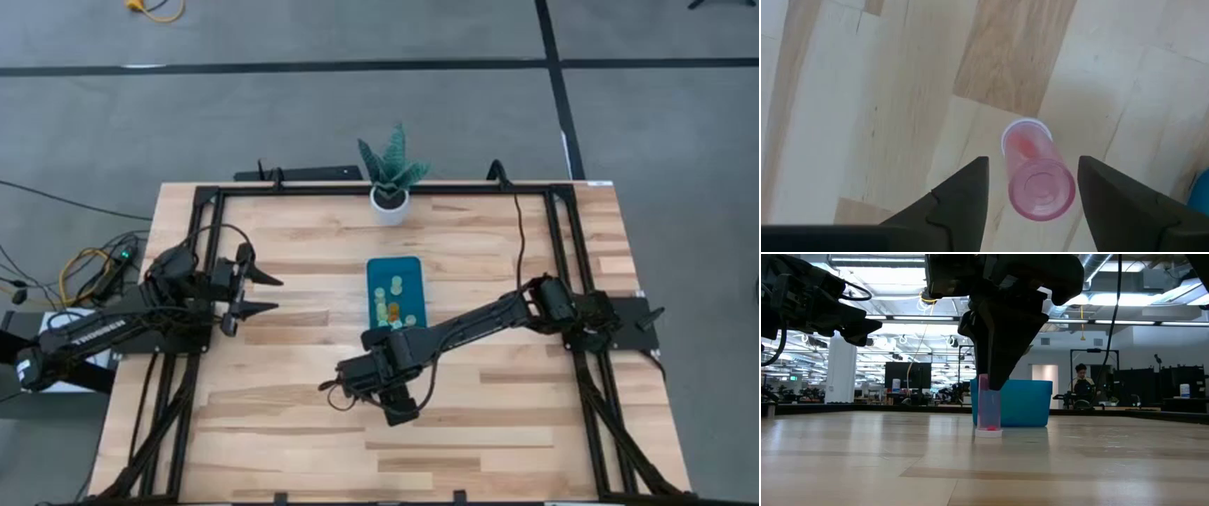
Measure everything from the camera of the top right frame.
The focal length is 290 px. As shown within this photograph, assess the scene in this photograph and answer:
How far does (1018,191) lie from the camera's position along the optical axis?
3.64 inches

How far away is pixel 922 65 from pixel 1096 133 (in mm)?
97

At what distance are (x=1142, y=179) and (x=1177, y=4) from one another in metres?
0.09

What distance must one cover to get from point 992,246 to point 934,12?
0.427 feet

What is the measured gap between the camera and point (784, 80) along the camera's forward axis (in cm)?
15.1

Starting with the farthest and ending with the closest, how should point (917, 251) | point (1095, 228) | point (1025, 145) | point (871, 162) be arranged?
point (871, 162), point (1025, 145), point (1095, 228), point (917, 251)

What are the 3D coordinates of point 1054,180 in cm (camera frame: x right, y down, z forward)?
(2.2, 1.7, 9.2)

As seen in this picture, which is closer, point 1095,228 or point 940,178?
point 1095,228

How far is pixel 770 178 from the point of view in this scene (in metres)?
0.16

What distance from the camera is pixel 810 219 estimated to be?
16.7 cm

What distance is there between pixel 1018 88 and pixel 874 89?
0.07 metres

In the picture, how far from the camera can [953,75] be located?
0.15 m

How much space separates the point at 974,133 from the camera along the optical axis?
15.4 cm

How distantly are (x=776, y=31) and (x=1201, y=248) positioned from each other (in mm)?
182

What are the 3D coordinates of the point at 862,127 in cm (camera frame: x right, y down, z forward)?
(-6.3, 0.0, 15.6)

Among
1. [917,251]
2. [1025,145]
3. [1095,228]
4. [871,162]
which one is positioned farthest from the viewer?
[871,162]

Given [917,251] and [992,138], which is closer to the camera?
[917,251]

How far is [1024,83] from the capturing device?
14.7cm

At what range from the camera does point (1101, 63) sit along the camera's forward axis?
143 mm

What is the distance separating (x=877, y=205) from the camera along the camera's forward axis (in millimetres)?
165

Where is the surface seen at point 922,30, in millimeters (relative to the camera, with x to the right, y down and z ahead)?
(-30, -47, 144)

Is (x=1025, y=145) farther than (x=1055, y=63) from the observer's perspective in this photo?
No

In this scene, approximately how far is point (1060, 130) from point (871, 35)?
0.11 m
